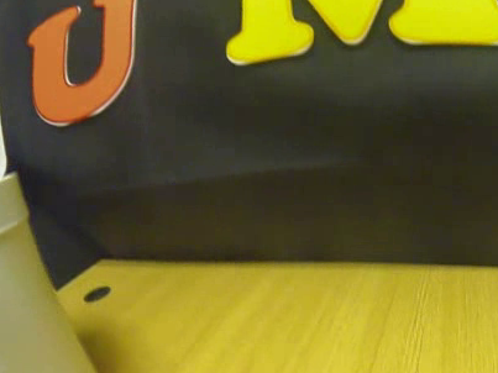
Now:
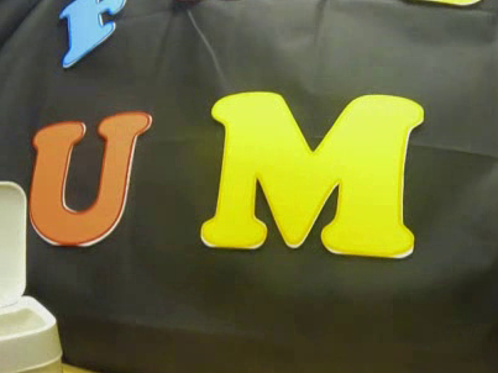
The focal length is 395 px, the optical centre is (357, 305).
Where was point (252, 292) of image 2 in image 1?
[307, 111]
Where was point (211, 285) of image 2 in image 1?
[252, 115]
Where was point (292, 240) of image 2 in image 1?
[350, 35]
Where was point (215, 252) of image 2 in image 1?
[249, 71]
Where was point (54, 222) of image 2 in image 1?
[59, 102]
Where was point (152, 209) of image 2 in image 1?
[165, 50]
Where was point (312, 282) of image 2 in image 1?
[386, 87]
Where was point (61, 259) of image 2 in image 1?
[70, 138]
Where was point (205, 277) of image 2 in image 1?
[243, 107]
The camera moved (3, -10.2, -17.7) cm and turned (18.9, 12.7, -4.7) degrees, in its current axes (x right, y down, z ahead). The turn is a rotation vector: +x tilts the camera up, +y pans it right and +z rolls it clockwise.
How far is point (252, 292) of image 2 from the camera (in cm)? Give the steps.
Match in image 1: (307, 111)
Lens distortion: too large to triangulate
Depth by eye ≈ 65.2 cm
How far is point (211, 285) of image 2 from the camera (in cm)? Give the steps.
Match in image 1: (252, 115)
Lens distortion: too large to triangulate
Depth by eye ≈ 65.1 cm
